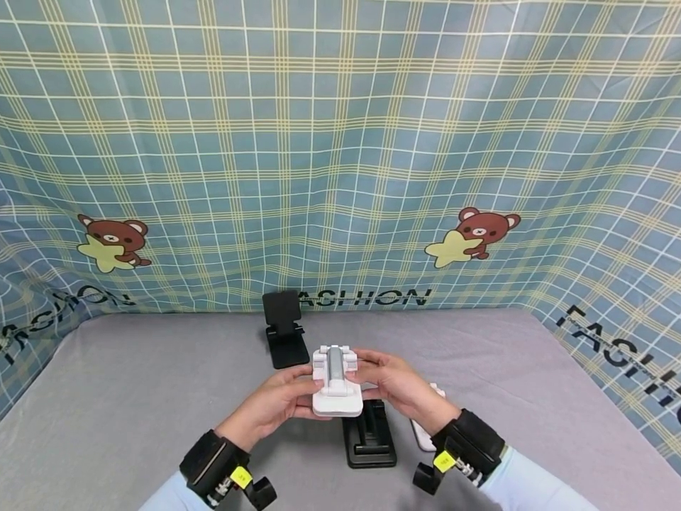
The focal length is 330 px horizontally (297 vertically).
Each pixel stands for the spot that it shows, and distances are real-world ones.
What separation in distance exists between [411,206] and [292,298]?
278 millimetres

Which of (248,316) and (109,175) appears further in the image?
(248,316)

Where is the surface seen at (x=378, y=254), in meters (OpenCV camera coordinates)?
(0.070, -0.002, 0.631)

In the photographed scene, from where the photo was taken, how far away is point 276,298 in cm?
60.8

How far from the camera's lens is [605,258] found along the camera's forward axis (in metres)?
0.668

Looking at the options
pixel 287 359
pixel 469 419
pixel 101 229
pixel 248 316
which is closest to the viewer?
pixel 469 419

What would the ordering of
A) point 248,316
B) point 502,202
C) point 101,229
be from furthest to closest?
point 248,316, point 502,202, point 101,229

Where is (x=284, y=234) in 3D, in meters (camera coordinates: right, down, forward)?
(-0.100, -0.042, 0.590)

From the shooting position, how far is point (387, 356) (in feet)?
1.586

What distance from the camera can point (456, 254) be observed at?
653 millimetres

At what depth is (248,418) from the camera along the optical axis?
388 millimetres

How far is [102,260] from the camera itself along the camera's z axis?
549 mm

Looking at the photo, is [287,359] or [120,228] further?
[287,359]

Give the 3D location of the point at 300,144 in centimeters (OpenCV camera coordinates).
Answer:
(-5.7, -17.3, 46.6)

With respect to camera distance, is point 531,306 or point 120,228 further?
point 531,306

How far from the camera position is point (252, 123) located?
43.2 centimetres

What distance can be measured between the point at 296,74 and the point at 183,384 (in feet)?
1.873

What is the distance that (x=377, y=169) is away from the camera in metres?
0.523

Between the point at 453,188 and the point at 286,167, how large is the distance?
0.268m

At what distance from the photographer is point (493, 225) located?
60.8cm

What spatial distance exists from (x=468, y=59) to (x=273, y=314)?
0.520 metres

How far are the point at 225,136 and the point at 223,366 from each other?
44.9 cm

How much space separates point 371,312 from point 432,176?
37.7 centimetres
